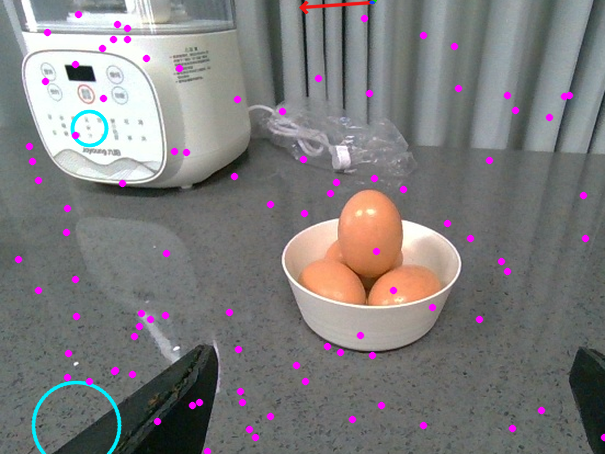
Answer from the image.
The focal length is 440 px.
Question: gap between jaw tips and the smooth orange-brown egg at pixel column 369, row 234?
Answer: 17.8 centimeters.

